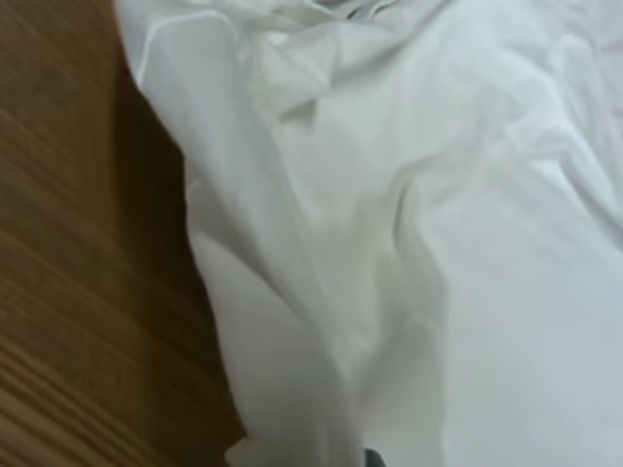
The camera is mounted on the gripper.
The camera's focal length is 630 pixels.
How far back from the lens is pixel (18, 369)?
23.7cm.
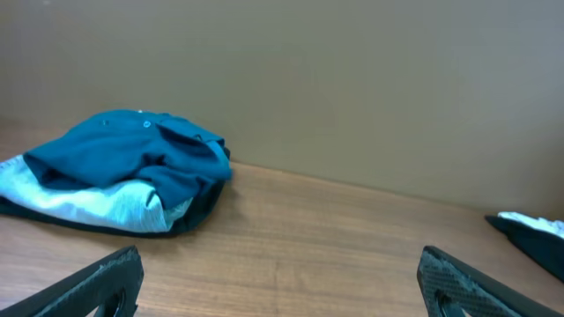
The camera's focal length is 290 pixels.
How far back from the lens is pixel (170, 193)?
36.9cm.
